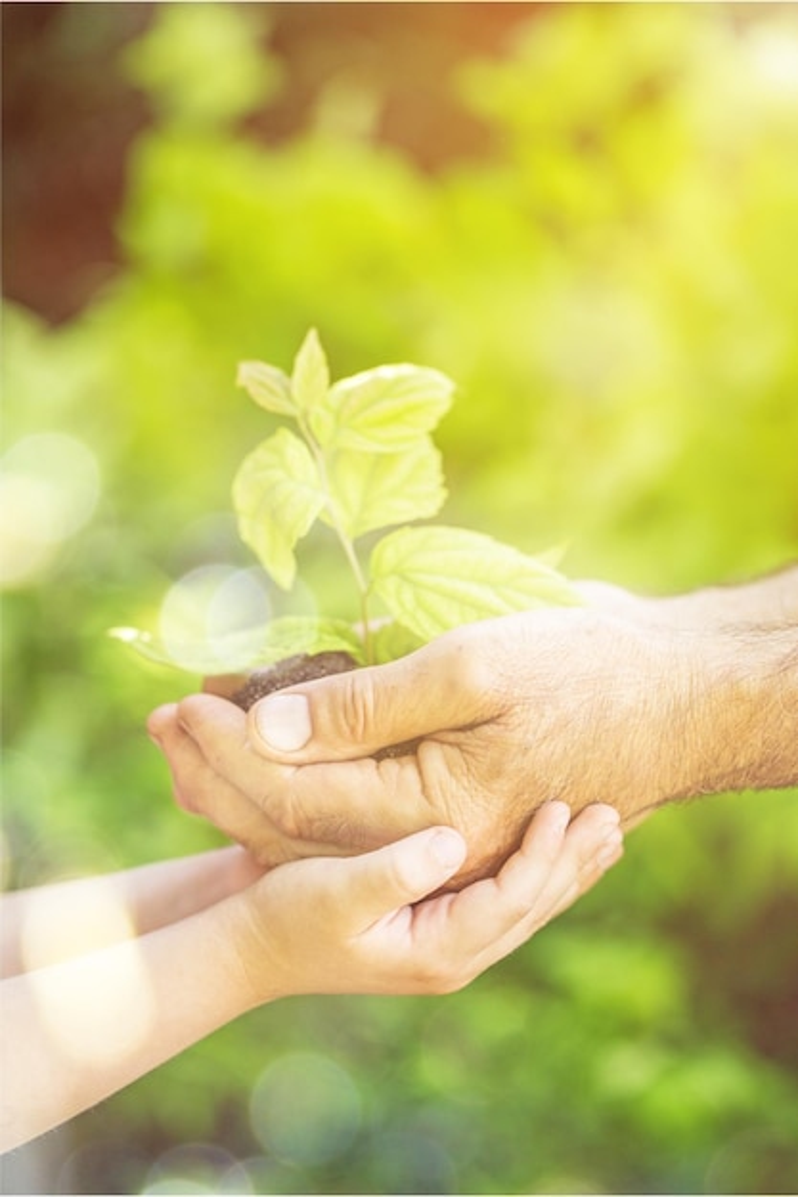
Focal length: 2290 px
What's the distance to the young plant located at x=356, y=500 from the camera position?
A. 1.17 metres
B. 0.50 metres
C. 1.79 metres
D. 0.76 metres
D.
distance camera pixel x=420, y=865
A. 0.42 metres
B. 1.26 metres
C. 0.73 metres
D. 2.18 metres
C.
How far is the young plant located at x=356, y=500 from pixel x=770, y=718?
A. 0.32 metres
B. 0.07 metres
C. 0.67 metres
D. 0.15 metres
D.
